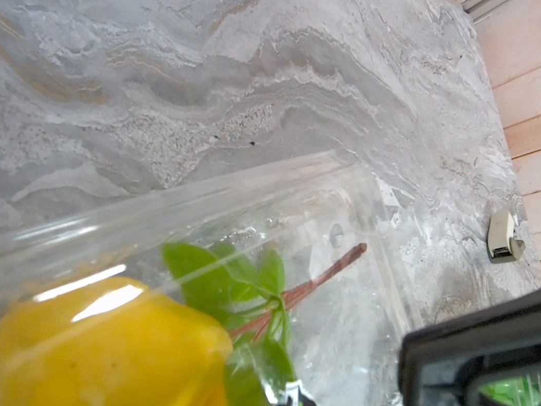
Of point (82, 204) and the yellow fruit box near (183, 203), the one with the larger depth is the yellow fruit box near (183, 203).
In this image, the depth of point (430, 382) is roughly 3 inches.
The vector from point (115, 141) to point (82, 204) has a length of 1 inch.
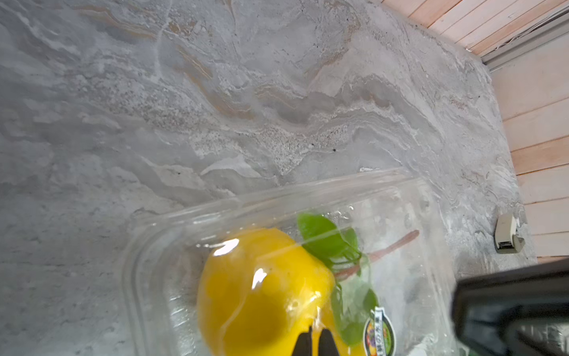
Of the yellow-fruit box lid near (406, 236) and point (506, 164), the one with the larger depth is point (506, 164).
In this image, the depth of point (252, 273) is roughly 4 inches.
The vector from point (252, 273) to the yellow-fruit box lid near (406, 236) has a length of 8 inches.
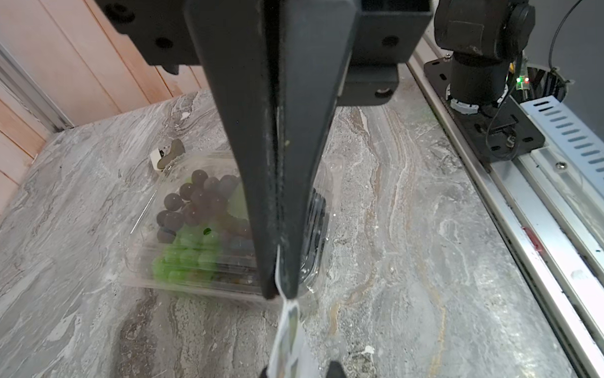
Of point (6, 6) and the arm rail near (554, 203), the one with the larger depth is point (6, 6).
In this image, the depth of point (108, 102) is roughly 28 inches.
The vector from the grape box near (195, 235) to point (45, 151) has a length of 21 inches.
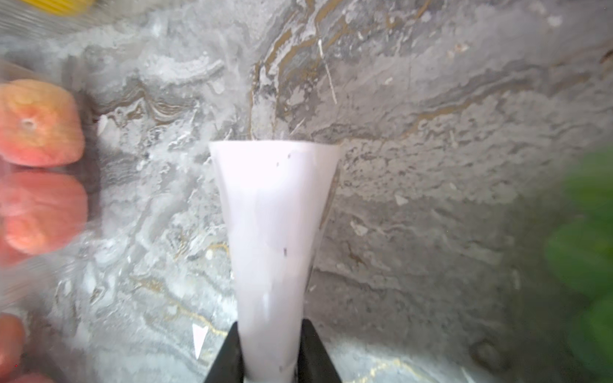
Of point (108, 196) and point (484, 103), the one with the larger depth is point (108, 196).
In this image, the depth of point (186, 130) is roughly 5 inches.
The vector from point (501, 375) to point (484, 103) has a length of 4 inches.
